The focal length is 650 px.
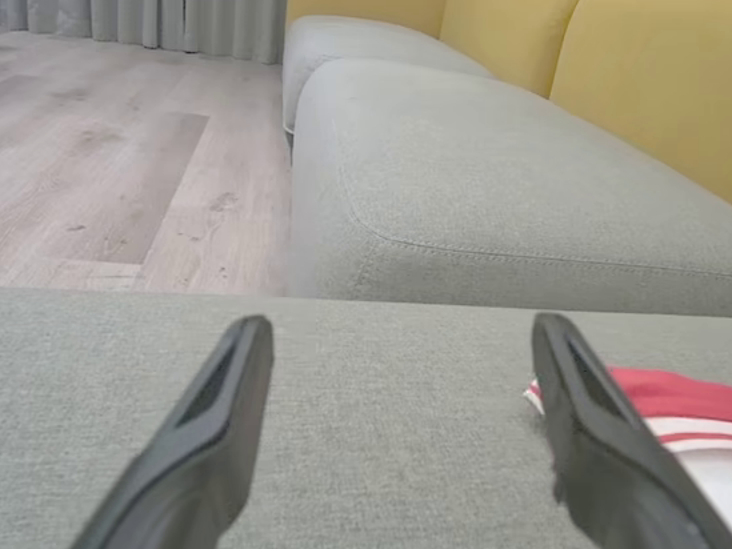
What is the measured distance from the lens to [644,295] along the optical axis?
60.7 cm

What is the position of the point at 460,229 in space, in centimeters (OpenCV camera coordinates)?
(8.9, -4.2, 60.3)

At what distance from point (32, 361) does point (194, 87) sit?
8.215 ft

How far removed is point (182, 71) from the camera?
2868mm

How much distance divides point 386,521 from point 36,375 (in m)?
0.160

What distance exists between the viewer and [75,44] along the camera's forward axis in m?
3.157

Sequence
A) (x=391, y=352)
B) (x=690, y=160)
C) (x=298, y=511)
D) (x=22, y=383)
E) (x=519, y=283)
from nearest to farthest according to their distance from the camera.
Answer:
(x=298, y=511) < (x=22, y=383) < (x=391, y=352) < (x=519, y=283) < (x=690, y=160)

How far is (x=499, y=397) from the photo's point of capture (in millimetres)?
290

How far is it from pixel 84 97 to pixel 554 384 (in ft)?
7.941

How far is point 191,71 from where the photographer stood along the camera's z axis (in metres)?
2.906

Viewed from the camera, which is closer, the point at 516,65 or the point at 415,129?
the point at 415,129

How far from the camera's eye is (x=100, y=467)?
0.735ft

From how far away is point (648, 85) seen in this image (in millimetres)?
1148

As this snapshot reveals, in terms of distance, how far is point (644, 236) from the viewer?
25.25 inches

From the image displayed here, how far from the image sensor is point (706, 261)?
0.632 metres

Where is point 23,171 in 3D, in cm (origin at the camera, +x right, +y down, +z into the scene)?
(-78.5, -23.8, 152.0)

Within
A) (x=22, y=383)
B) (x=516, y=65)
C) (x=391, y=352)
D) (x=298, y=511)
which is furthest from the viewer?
(x=516, y=65)

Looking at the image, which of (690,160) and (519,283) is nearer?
(519,283)

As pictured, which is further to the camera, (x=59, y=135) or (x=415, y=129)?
(x=59, y=135)

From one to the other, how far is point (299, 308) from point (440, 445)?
0.144 meters

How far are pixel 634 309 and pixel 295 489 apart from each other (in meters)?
0.477

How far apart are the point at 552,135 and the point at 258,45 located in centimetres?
281.7

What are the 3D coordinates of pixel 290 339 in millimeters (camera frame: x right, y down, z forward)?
(-38, 32, 327)
